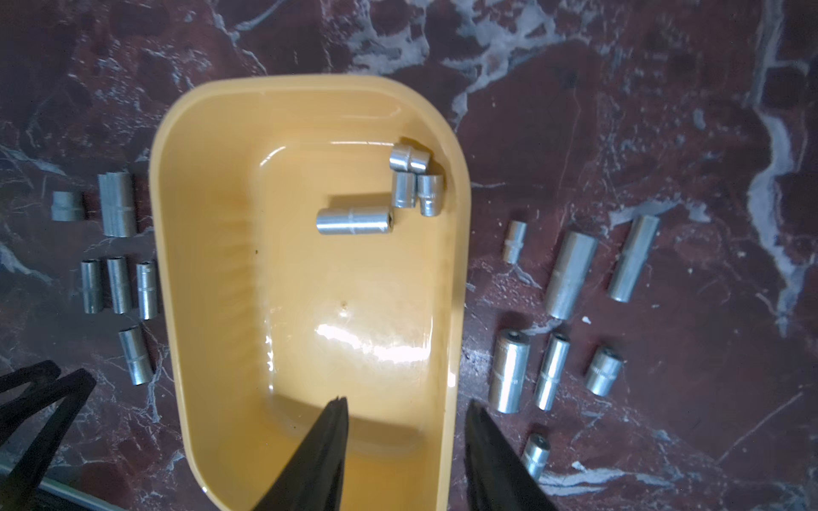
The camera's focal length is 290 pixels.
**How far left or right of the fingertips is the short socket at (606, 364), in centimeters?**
Roughly 12 centimeters to the right for the short socket at (606, 364).

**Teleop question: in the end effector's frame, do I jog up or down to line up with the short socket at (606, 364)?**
In the gripper's frame, the vertical direction toward the short socket at (606, 364) is down.

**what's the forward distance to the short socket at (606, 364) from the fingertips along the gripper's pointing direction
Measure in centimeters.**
It's 7 centimeters.

